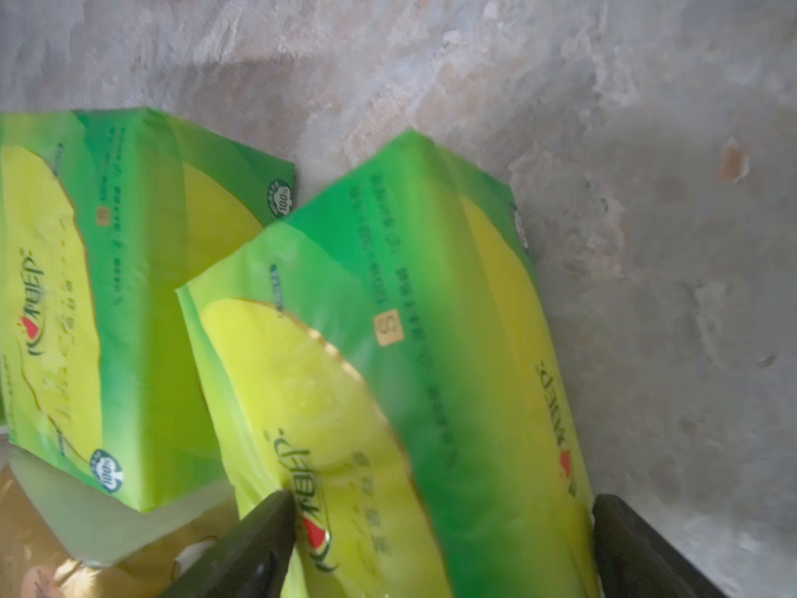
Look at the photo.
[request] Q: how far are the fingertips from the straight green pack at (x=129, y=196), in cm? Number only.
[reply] 13.6
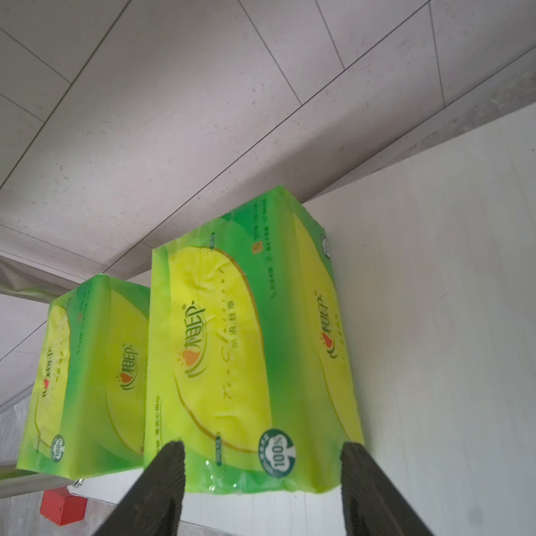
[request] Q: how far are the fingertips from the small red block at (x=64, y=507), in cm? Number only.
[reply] 41.6
